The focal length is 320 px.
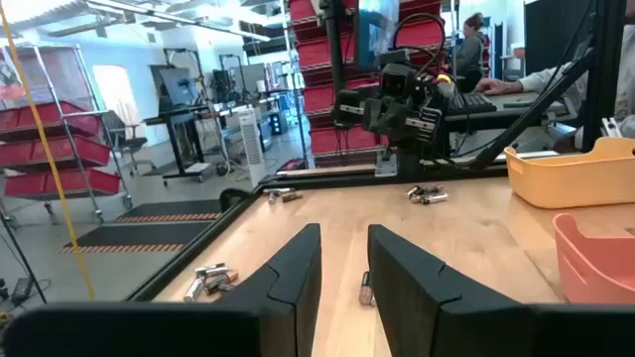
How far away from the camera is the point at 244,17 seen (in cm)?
501.3

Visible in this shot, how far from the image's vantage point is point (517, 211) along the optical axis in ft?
1.739

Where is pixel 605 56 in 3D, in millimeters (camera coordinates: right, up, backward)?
(514, 227, -574)

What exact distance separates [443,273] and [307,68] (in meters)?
2.549

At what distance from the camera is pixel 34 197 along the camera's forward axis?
11.716ft

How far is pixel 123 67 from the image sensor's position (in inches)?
178.90

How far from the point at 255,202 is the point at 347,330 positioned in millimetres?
470

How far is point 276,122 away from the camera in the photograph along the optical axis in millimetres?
5388

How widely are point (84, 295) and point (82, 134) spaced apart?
2.034 meters

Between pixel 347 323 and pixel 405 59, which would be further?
pixel 405 59

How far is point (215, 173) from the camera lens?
4.763 meters

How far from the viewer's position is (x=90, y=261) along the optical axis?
2.558 m

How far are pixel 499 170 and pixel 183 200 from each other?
3.696 meters

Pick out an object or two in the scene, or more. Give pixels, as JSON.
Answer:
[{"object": "single battery", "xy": [365, 289]}]

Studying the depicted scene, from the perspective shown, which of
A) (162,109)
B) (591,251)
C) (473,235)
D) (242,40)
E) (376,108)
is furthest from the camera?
(242,40)

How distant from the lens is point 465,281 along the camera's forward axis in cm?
6.7

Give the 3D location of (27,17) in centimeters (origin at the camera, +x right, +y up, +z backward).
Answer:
(-353.9, 199.0, -386.0)
